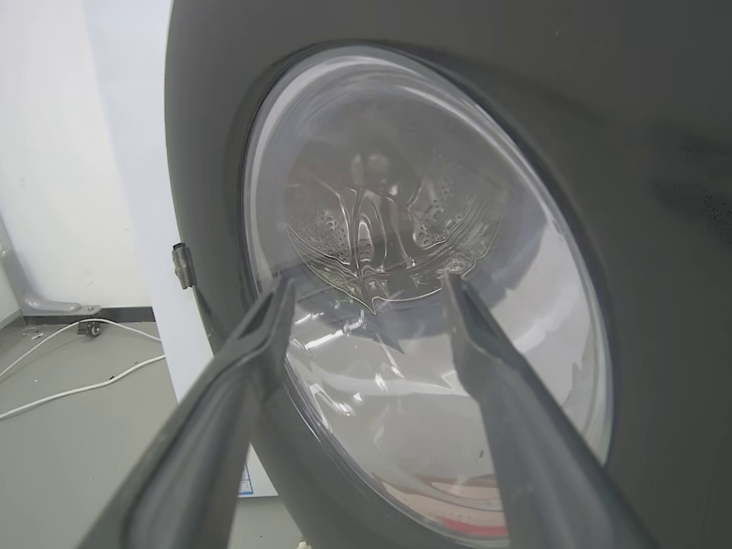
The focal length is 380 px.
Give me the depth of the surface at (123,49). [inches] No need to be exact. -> 13
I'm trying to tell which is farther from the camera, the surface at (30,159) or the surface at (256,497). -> surface at (30,159)
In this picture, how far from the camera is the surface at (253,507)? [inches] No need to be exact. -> 24
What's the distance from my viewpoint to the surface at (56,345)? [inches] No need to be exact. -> 41
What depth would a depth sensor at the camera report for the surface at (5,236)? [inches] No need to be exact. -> 39
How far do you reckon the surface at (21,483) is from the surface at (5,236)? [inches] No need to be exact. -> 27
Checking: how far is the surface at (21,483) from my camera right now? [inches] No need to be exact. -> 26
